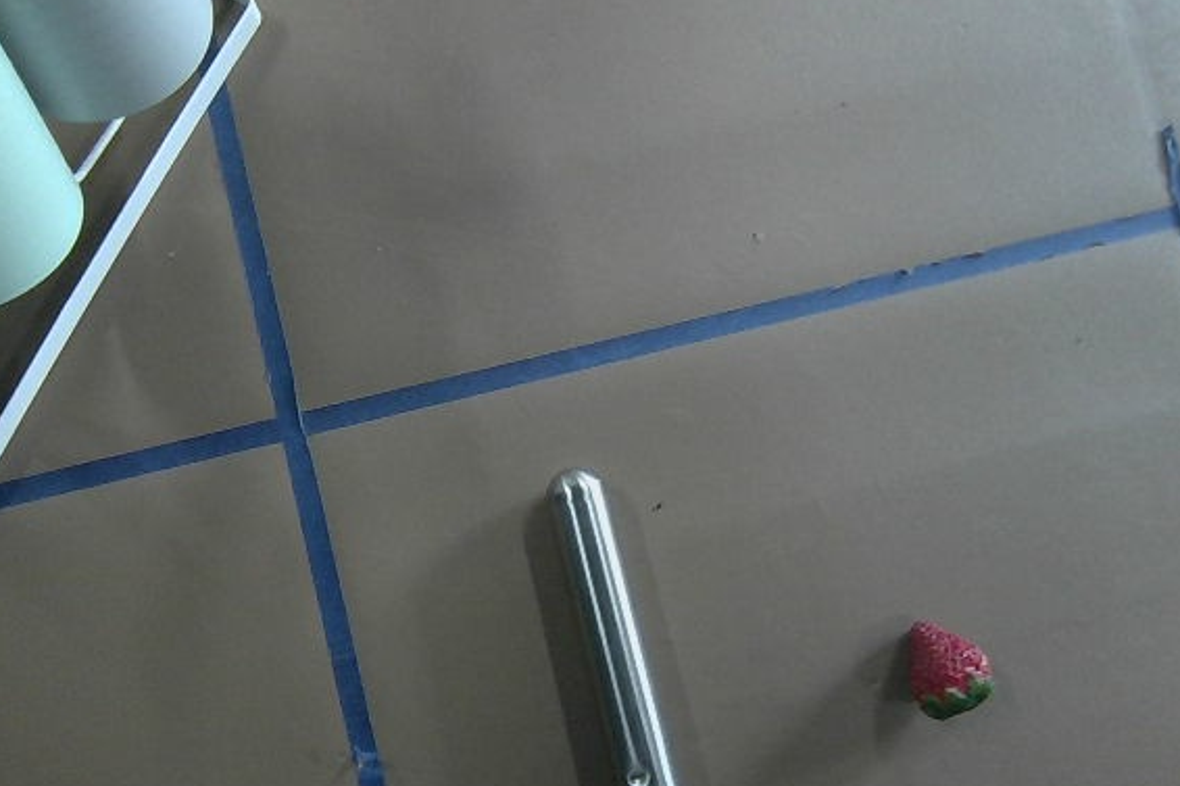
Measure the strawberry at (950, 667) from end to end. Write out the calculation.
Actual size ≈ 3.2 cm
Opposite edges: (949, 633), (953, 716)
Size in pixels = √((953 − 949)² + (716 − 633)²) = 83 px
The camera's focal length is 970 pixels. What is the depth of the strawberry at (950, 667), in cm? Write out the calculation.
Depth = focal length × actual size ÷ size in pixels = 970 × 3.2 ÷ 83 = 37.4 cm
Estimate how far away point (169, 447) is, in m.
0.38
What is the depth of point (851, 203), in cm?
41.9
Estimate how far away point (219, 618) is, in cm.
37.6
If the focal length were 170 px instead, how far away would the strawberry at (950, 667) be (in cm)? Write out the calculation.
Depth = focal length × actual size ÷ size in pixels = 170 × 3.2 ÷ 83 = 6.6 cm
